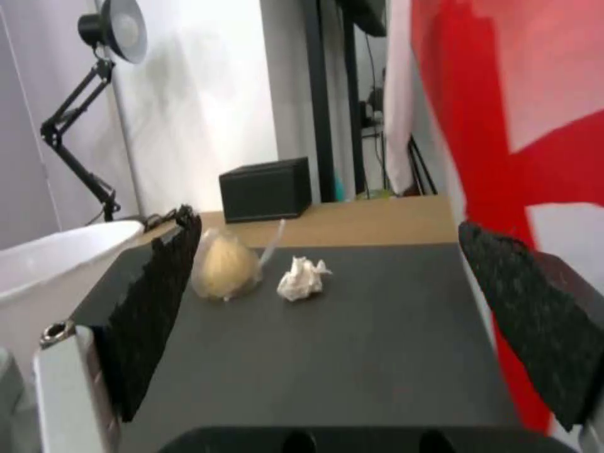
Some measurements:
<question>Depth to the point at (178,201), please.</question>
<answer>98.6 cm</answer>
<question>Find the crumpled white tissue and give the pixel.</question>
<answer>(303,278)</answer>
<question>I'd like the distance from the camera to the black tissue box.</question>
<answer>71.7 cm</answer>
<question>Give a pixel on a pale bun, and its distance along the optical axis in centimetres.</question>
<answer>(226,265), 42.6 cm</answer>
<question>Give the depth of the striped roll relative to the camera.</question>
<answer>I don't see a striped roll.</answer>
